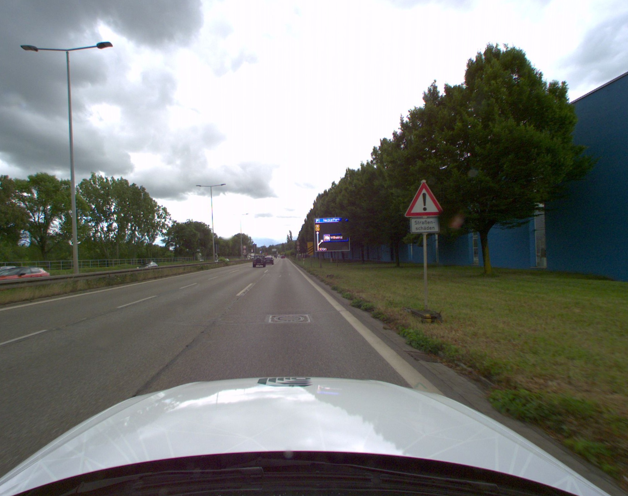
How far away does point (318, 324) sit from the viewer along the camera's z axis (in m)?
7.23

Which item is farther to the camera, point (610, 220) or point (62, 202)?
point (62, 202)

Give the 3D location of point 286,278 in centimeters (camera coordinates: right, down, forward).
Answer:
(-190, 203, 2123)

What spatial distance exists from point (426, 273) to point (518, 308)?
12.1m

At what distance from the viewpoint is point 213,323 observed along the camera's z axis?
7.16m

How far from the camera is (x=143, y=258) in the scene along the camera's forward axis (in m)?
73.2

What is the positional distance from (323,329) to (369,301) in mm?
3085

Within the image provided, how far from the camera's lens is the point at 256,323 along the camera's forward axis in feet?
23.5

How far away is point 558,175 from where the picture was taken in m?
15.9

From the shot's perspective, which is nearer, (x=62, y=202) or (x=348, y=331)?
(x=348, y=331)

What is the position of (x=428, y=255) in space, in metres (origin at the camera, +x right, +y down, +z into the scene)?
(11.70, 0.80, 35.37)

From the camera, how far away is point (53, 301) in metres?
10.5

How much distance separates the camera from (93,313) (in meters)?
8.27

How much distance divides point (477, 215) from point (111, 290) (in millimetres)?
16874

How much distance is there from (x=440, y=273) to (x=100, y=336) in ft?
57.2

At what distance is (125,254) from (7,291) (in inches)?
2698

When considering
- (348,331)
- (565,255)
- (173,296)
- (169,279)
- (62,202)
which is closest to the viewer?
(348,331)

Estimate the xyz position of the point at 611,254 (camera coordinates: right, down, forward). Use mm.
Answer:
(13546, 339, 16581)

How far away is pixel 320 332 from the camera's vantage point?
6441 mm

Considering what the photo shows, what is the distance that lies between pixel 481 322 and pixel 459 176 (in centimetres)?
1004

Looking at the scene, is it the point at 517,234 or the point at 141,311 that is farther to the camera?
the point at 517,234

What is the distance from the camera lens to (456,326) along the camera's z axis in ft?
20.2

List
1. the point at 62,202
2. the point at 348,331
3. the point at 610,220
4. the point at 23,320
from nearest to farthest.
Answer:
the point at 348,331
the point at 23,320
the point at 610,220
the point at 62,202
